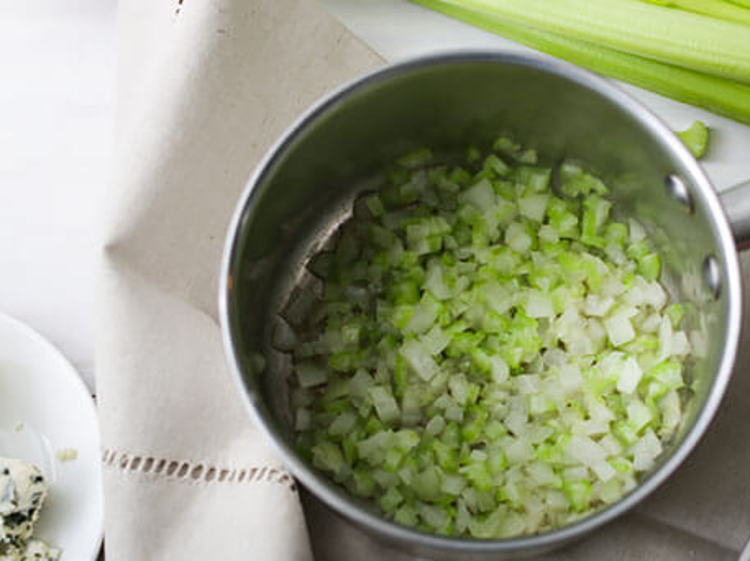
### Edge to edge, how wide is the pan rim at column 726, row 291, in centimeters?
~16.2 centimeters

